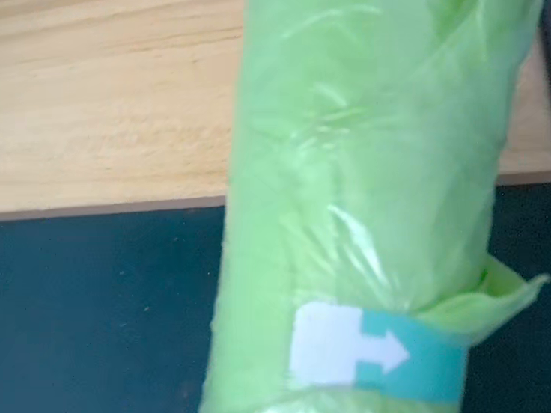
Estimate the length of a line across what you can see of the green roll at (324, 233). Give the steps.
Actual span ≈ 4.3 cm
Endpoints: (225, 221), (487, 253)
Span in pixels = √((487 - 225)² + (253 - 221)²) = 264 px
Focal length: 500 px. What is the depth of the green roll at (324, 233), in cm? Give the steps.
Depth = focal length · actual span / span in pixels = 500 · 4.3 / 264 = 8.1 cm
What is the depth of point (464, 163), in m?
0.08
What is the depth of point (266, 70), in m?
0.09
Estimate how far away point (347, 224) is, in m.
0.07
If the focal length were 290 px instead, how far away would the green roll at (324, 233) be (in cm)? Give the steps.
Depth = focal length · actual span / span in pixels = 290 · 4.3 / 264 = 4.7 cm
